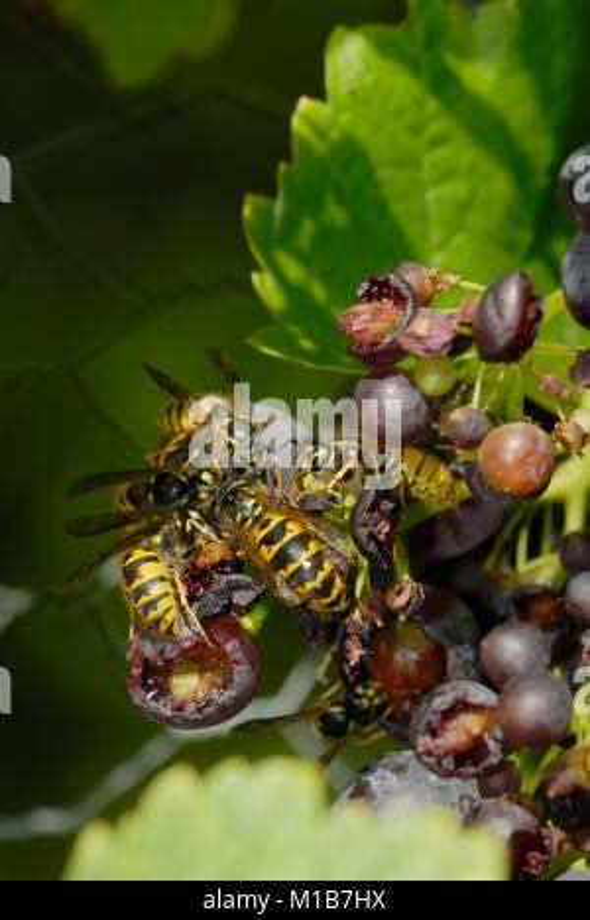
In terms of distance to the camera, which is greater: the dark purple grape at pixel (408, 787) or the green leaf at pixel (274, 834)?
the dark purple grape
